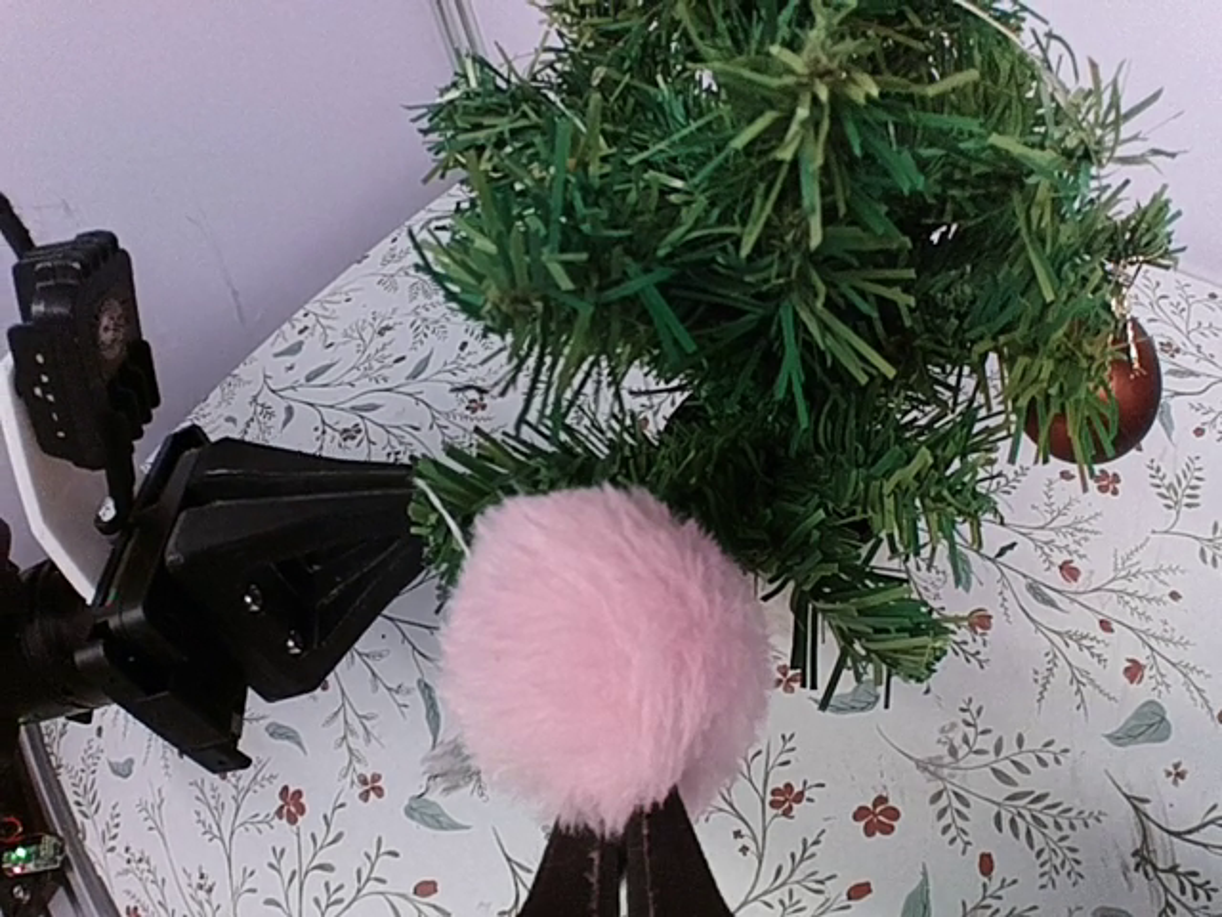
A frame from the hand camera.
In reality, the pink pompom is 1.8 inches wide.
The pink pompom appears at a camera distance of 2.9 inches.
